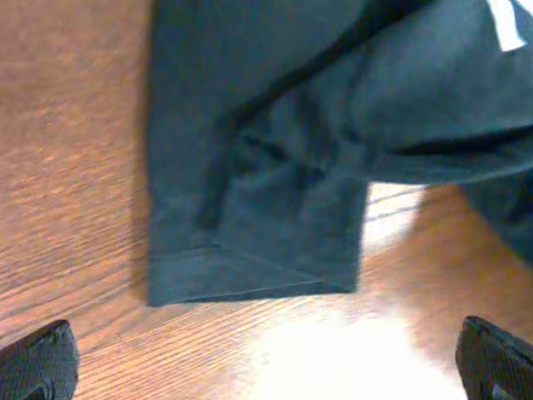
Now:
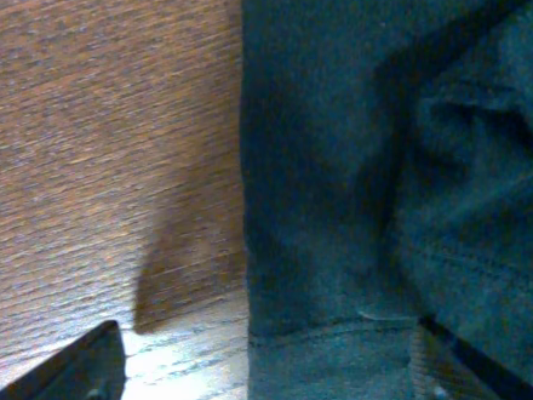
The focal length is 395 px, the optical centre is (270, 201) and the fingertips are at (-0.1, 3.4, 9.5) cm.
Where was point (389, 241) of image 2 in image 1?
[225, 203]
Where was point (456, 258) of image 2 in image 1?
[252, 209]
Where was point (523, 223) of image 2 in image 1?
[278, 191]
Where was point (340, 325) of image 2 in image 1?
[200, 249]
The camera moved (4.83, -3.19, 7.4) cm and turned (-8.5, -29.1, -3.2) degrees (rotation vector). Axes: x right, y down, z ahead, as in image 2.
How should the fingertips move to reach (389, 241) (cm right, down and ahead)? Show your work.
Match in image 1: (225, 203)
Lens distortion: small
Corrected for the turn = (225, 203) rotated by (8.5, 29.1, 3.2) degrees = (437, 144)
Shift in y = 144 - 241 = -97 px
Pixels from centre = 144 - 201 = -57 px
Depth = (focal length * move down - pixels from centre * move ahead) / shift = (395 * (-3.19) - (-57) * 7.4) / (-97) = (-1260.05 - (-421.8)) / (-97) = -838.25 / (-97) = 8.6 cm
Right of the camera = (x - centre x) * depth / focal length = (389 - 270) * 8.6 / 395 = 2.6 cm
Down from the camera = (y - centre y) * depth / focal length = (241 - 201) * 8.6 / 395 = 0.9 cm
From the fingertips = (right, down, depth) - fingertips = (2.6, 0.9, 8.6) - (-0.1, 3.4, 9.5) = (2.7, -2.5, -0.9) cm
Would the fingertips close on that exact spot? no
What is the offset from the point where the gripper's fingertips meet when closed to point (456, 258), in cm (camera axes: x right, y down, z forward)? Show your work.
Match in image 1: (252, 209)
Lens distortion: small
Corrected for the turn = (252, 209) rotated by (8.5, 29.1, 3.2) degrees = (469, 151)
Shift in y = 151 - 258 = -107 px
Pixels from centre = 151 - 201 = -50 px
Depth = (focal length * move down - pixels from centre * move ahead) / shift = (395 * (-3.19) - (-50) * 7.4) / (-107) = (-1260.05 - (-370)) / (-107) = -890.05 / (-107) = 8.3 cm
Right of the camera = (x - centre x) * depth / focal length = (456 - 270) * 8.3 / 395 = 3.9 cm
Down from the camera = (y - centre y) * depth / focal length = (258 - 201) * 8.3 / 395 = 1.2 cm
From the fingertips = (right, down, depth) - fingertips = (3.9, 1.2, 8.3) - (-0.1, 3.4, 9.5) = (4.0, -2.2, -1.2) cm
Would the fingertips close on that exact spot? no
